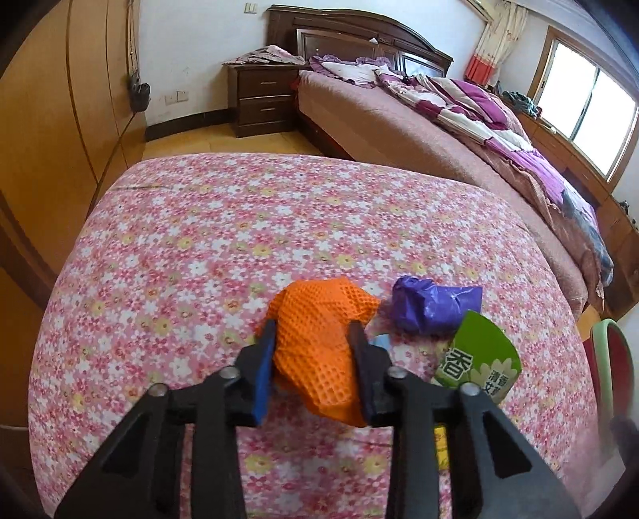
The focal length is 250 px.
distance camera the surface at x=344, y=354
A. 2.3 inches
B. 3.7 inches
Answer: B.
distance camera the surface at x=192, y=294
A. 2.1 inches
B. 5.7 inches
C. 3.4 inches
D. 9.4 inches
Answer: B.
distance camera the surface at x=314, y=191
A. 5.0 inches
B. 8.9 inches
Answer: B.
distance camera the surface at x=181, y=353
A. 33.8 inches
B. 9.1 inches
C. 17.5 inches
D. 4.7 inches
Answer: D.
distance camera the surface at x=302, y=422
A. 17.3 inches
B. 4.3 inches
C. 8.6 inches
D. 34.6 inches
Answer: B.
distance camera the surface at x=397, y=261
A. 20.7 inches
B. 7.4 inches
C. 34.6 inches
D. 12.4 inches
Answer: B.
